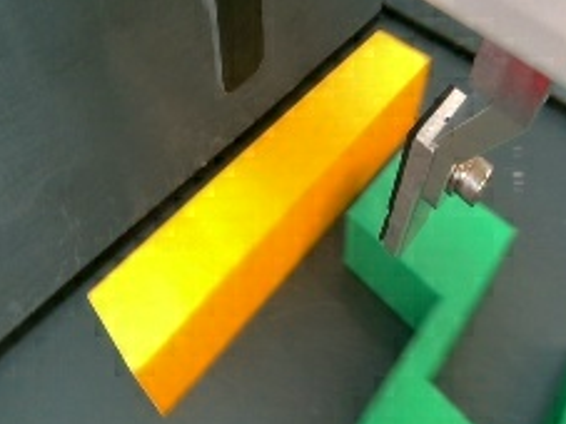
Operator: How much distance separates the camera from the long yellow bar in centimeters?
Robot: 15.6 cm
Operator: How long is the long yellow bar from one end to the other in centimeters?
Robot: 19.6 cm
